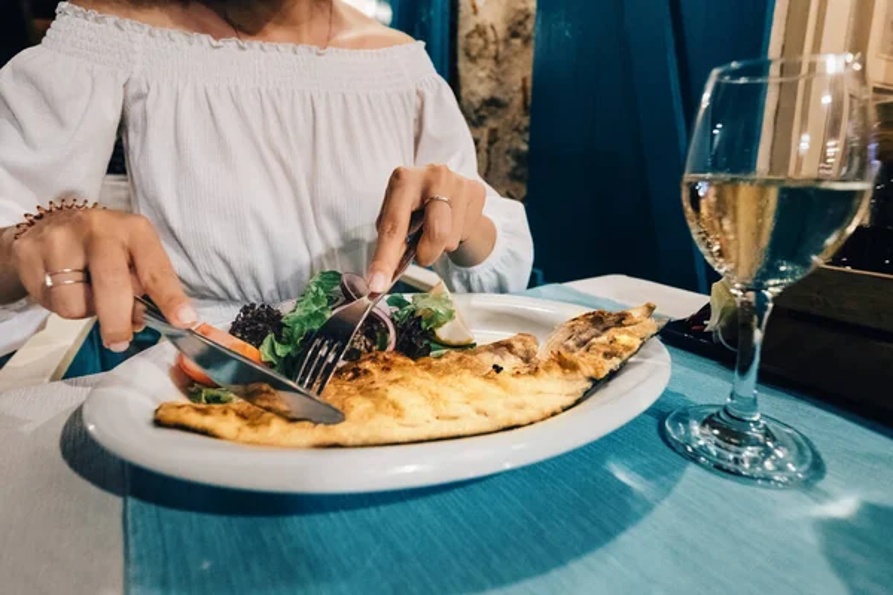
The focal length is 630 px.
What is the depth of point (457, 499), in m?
0.305
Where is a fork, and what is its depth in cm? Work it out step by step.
Position in the image: (349, 323)
Edges: (301, 387), (423, 211)
Size in pixels = √((423 − 301)² + (387 − 211)²) = 214 px
Real size ≈ 13.1 cm
Distance from the camera = focal length × real size ÷ size in pixels = 630 × 13.1 ÷ 214 = 38.6 cm
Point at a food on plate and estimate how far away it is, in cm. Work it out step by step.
Position in the image: (441, 390)
Edges: (164, 426), (655, 332)
Size in pixels = √((655 − 164)² + (426 − 332)²) = 500 px
Real size ≈ 25.8 cm
Distance from the camera = focal length × real size ÷ size in pixels = 630 × 25.8 ÷ 500 = 32.5 cm
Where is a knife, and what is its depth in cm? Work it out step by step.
Position in the image: (243, 374)
Edges: (134, 298), (338, 423)
Size in pixels = √((338 − 134)² + (423 − 298)²) = 239 px
Real size ≈ 11.4 cm
Distance from the camera = focal length × real size ÷ size in pixels = 630 × 11.4 ÷ 239 = 30.1 cm
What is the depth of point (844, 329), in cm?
41.8
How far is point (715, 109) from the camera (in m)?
0.349
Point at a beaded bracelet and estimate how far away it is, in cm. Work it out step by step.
Position in the image: (52, 208)
Edges: (15, 226), (97, 203)
Size in pixels = √((97 − 15)² + (226 − 203)²) = 85 px
Real size ≈ 6.9 cm
Distance from the camera = focal length × real size ÷ size in pixels = 630 × 6.9 ÷ 85 = 51.1 cm
